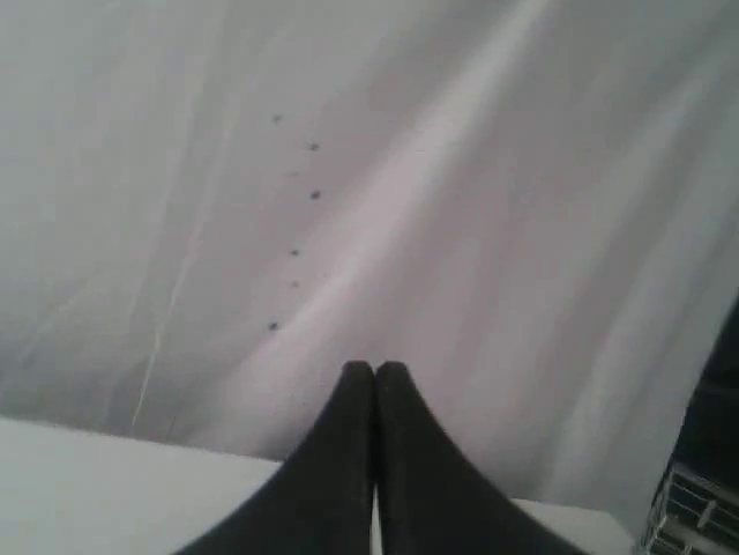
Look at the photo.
A string stretched from the spot at pixel (440, 154) to the spot at pixel (698, 209) would measure forty centimetres.
The estimated depth of the spot at pixel (440, 154) from the camera is sixty-eight centimetres.
The spot at pixel (349, 285) lies at roughly seventy centimetres from the camera.
Looking at the spot at pixel (251, 56) and the spot at pixel (400, 301), what sits nearer the lens is the spot at pixel (251, 56).
The spot at pixel (491, 331) is at a depth of seventy-eight centimetres.
